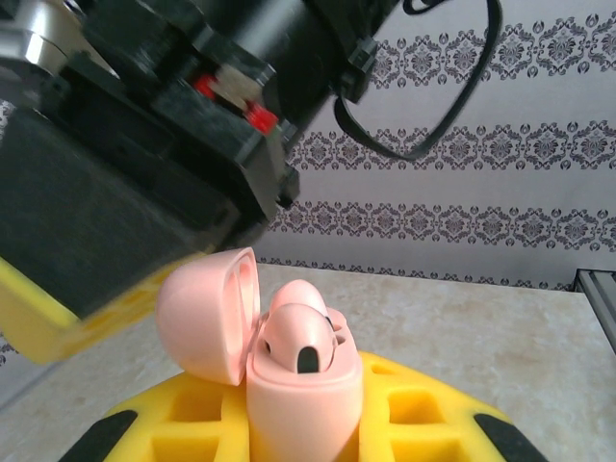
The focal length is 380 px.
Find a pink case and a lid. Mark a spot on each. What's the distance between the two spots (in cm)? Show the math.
Pink case: pixel (304, 414), depth: about 5.7 cm
Lid: pixel (208, 307), depth: about 6.3 cm
Offset across the image: about 2.2 cm
Depth offset = 6.3 - 5.7 = 0.6 cm
Distance = sqrt(offset across the image^2 + depth offset^2) = sqrt(2.2^2 + 0.6^2) = 2.3 cm
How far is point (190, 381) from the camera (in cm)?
7.1
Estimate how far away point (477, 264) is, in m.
0.67
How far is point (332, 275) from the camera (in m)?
0.68
